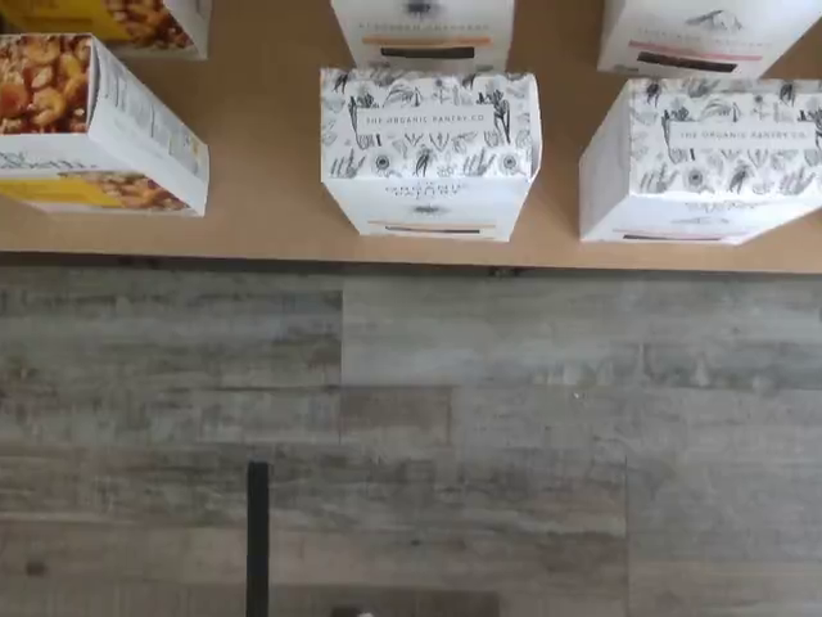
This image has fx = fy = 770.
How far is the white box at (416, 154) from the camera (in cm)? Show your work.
Actual span ≈ 12.3 cm
Opposite edges: (321, 151), (539, 159)
Span in pixels = √((539 − 321)² + (159 − 151)²) = 218 px
Depth = focal length × actual span ÷ span in pixels = 770 × 12.3 ÷ 218 = 43.4 cm
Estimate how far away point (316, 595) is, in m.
0.668
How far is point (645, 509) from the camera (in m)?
0.658
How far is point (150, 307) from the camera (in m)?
0.695
